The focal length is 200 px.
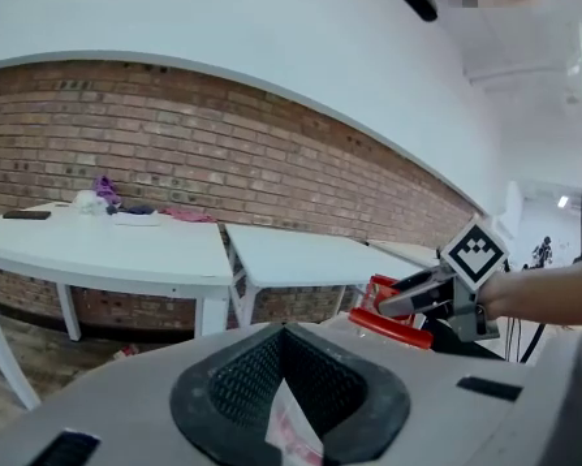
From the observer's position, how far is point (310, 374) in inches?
3.40

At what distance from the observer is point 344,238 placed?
121.5cm

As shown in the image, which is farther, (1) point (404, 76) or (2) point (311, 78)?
(1) point (404, 76)

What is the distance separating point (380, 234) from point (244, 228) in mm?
1040

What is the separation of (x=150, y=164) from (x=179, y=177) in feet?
0.474

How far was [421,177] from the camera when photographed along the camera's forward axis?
1.510 metres

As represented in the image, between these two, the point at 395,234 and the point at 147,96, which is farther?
the point at 395,234

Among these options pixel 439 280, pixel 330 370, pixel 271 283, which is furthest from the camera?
pixel 271 283

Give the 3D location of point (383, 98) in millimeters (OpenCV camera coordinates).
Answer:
(566, -805, 996)

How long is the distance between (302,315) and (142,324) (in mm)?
995

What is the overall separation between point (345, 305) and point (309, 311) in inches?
13.21

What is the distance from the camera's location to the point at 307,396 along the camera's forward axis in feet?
0.280

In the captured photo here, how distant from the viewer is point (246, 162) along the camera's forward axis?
2.991 feet

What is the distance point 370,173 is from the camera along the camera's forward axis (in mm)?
1256

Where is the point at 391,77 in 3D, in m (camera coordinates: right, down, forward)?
(0.649, -0.977, 0.985)

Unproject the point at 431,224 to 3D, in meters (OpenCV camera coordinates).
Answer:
(1.398, -0.078, 1.751)

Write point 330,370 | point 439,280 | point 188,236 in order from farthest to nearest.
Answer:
point 188,236
point 439,280
point 330,370

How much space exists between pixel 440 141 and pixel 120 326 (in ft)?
8.411

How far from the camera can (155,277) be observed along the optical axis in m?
0.323

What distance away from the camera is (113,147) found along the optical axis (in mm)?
638

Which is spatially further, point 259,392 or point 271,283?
point 271,283

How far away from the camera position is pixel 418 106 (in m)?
1.139

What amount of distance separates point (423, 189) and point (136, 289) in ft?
6.567
